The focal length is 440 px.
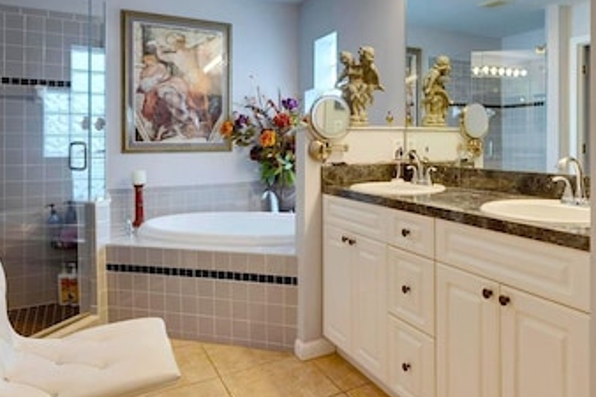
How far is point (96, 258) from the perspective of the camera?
9.75 feet

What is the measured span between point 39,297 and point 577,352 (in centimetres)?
317

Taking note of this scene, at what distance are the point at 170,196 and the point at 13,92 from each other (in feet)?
4.10

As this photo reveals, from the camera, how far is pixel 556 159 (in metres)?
1.71

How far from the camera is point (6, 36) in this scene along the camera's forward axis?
3053mm

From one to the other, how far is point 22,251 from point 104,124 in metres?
0.97

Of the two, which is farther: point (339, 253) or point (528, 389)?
point (339, 253)

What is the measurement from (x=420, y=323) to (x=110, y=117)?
2.79 metres

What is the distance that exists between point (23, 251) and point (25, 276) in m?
0.16

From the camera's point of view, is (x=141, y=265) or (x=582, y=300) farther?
(x=141, y=265)

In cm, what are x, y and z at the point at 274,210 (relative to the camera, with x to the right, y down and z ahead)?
(-17, 8, 383)

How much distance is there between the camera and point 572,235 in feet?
3.51

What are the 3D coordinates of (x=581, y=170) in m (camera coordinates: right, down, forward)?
(1.11, -0.11, 1.58)

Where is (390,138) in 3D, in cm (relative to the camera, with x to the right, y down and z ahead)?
(55, -35, 248)

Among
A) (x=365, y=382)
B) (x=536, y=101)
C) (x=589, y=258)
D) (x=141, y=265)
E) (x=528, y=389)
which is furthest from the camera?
(x=141, y=265)

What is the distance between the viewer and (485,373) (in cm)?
144

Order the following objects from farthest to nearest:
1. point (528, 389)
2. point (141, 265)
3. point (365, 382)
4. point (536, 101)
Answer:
point (141, 265)
point (365, 382)
point (536, 101)
point (528, 389)

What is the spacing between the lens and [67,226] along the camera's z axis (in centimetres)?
326

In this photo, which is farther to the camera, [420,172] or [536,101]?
[420,172]

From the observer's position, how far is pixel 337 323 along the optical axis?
7.66 feet

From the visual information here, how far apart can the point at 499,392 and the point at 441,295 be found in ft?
1.12

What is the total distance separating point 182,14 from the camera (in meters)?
3.55

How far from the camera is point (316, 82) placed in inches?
147
